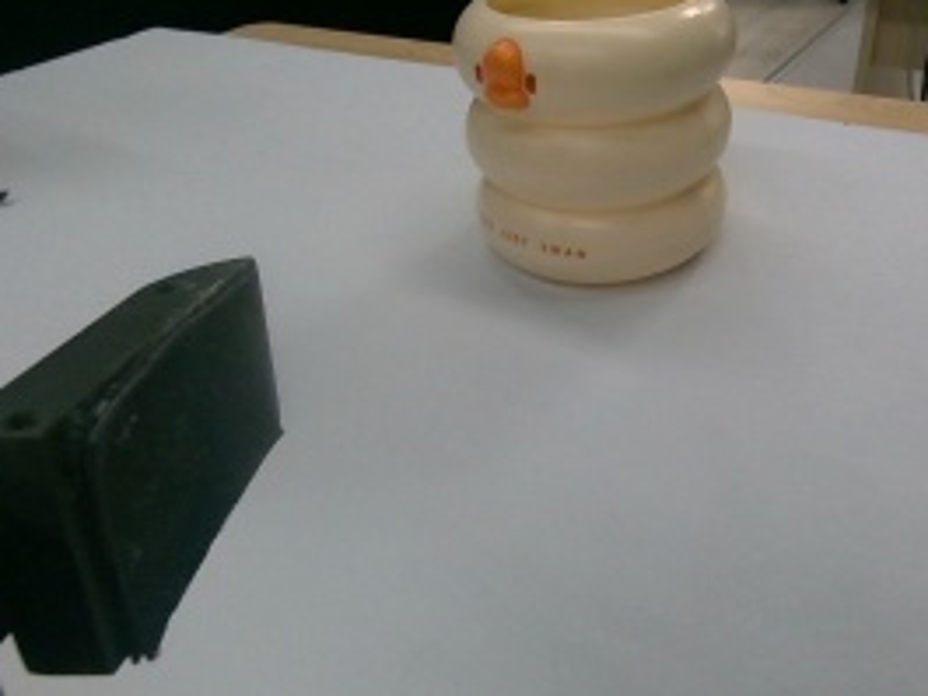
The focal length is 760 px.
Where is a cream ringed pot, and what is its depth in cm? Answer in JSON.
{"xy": [590, 47], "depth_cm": 24.0}
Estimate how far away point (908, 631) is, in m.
0.172
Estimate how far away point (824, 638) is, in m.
0.172
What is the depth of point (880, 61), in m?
1.482
